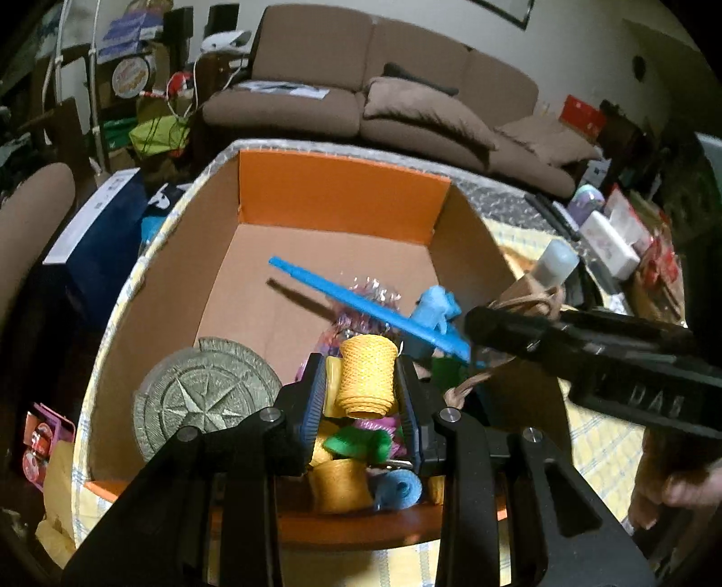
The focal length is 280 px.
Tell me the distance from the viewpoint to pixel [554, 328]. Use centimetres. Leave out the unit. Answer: 8.7
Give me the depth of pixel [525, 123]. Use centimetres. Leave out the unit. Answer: 126.6
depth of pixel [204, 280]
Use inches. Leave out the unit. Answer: 8.4
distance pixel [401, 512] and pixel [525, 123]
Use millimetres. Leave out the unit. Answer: 1915
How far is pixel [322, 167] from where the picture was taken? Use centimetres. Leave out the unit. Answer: 26.1
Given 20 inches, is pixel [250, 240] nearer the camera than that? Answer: Yes.
